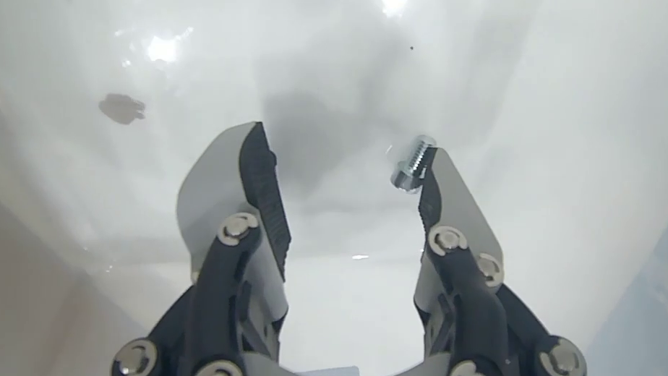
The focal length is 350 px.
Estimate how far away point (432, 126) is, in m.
0.136
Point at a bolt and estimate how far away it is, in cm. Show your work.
Position in the image: (409, 171)
Edge pixels: (402, 189), (425, 135)
Apparent size = sqrt((425 - 402)**2 + (189 - 135)**2) = 59 px
Physical size ~ 2.5 cm
Depth = focal length * physical size / apparent size = 350 * 2.5 / 59 = 14.8 cm
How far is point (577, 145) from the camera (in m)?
0.145
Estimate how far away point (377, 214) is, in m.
0.164
